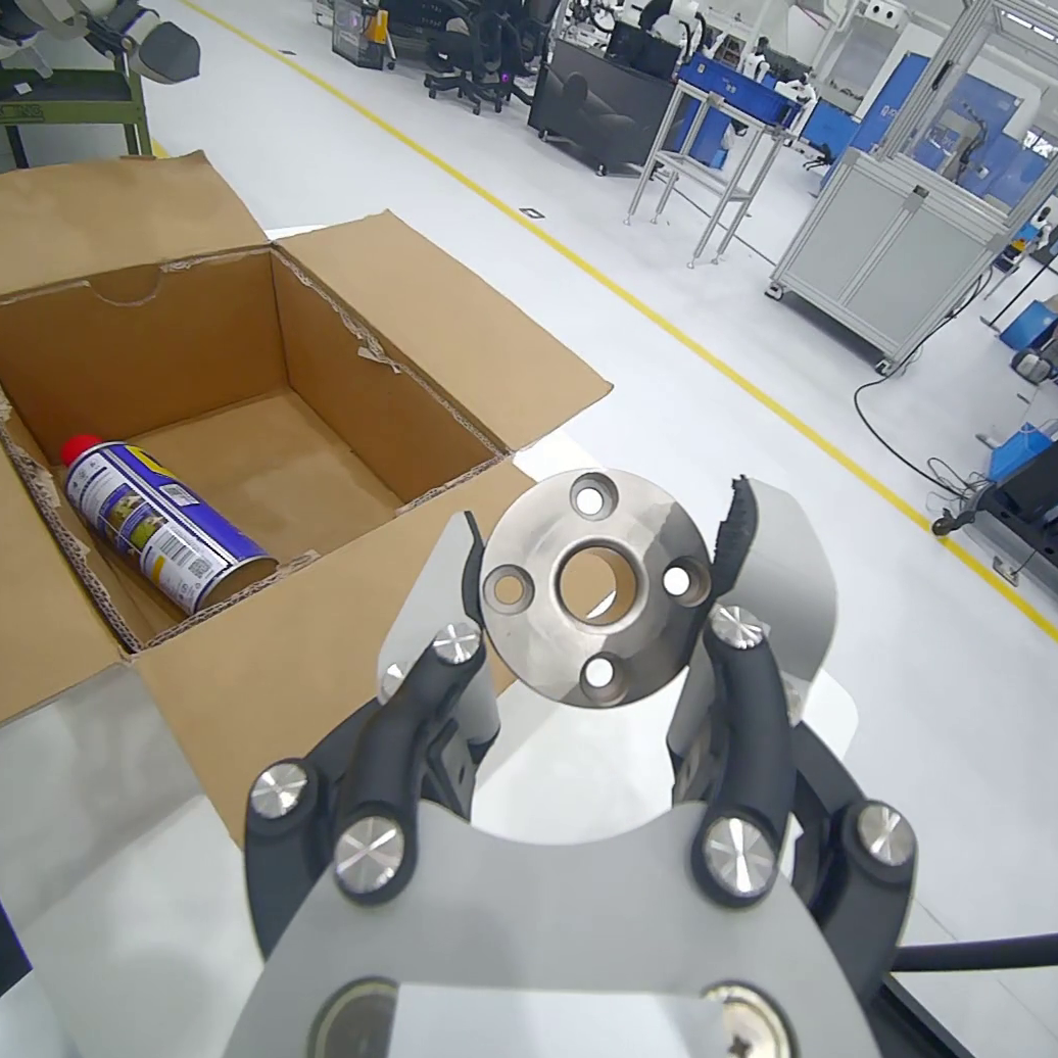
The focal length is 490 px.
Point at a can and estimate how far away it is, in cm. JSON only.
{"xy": [177, 540], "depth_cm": 32.0}
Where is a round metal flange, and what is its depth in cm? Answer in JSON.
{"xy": [613, 653], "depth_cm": 10.6}
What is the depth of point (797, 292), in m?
2.97
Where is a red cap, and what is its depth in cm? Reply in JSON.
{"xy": [77, 443], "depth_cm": 36.3}
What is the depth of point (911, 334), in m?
2.69
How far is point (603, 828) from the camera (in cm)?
36.2
